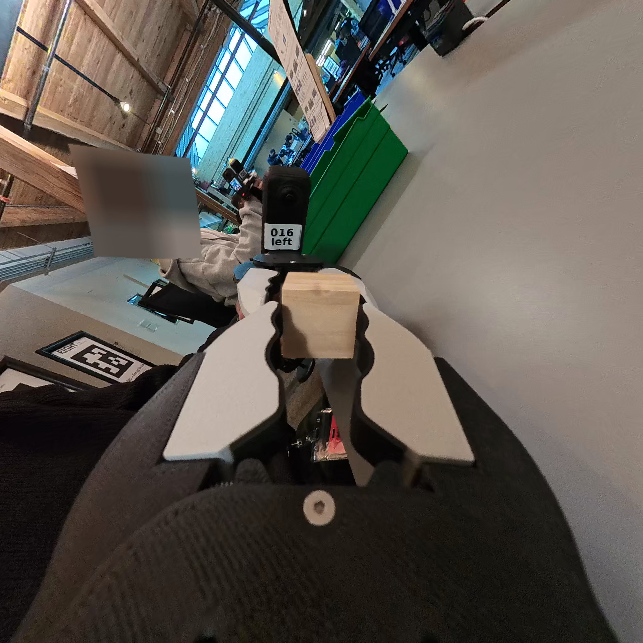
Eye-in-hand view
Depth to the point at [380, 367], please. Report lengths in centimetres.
Depth: 8.9 centimetres.
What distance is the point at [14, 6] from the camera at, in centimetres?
Its depth is about 151.5 centimetres.
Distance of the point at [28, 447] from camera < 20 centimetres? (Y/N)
N
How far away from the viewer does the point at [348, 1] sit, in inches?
I'd estimate 170.7 inches.
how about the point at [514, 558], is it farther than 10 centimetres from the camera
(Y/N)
N
